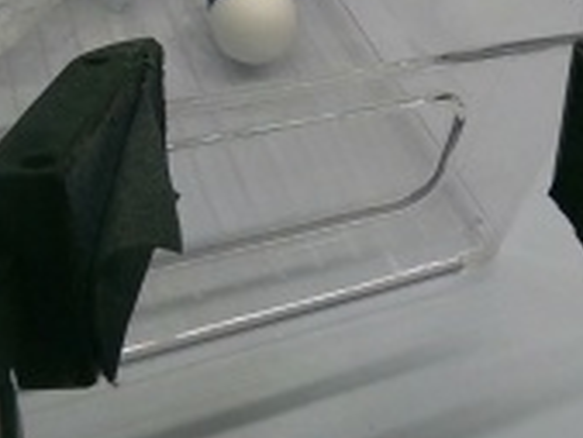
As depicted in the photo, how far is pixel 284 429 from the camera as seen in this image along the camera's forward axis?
161 mm

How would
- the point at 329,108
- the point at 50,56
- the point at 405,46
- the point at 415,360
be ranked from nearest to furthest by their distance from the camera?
the point at 329,108 → the point at 415,360 → the point at 50,56 → the point at 405,46

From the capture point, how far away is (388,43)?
24.9cm

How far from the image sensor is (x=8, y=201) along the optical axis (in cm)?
7.7

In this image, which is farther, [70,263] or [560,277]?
[560,277]

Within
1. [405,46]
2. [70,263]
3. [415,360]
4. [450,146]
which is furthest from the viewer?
[405,46]

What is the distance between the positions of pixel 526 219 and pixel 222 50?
0.100 meters

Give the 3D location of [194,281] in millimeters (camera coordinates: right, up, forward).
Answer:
(-23, -14, 181)

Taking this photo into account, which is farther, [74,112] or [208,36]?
[208,36]

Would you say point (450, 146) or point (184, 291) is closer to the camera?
point (450, 146)

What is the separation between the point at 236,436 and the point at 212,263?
0.140 ft

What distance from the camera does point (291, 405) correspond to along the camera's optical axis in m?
0.165

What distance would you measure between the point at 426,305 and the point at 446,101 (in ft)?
0.216

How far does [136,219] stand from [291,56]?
6.06 inches

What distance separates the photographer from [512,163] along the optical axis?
0.161m

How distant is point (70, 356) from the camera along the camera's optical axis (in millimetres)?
85

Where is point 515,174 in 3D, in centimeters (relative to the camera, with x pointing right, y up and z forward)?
(5.0, 1.0, 16.5)

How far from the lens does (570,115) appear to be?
10.1cm

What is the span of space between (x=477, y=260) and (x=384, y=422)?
0.166 ft

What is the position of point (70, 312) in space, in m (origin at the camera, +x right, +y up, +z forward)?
(-0.023, -0.010, 0.082)

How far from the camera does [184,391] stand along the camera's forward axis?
16.4 centimetres

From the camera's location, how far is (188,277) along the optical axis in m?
0.181

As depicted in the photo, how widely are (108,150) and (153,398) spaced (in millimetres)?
87
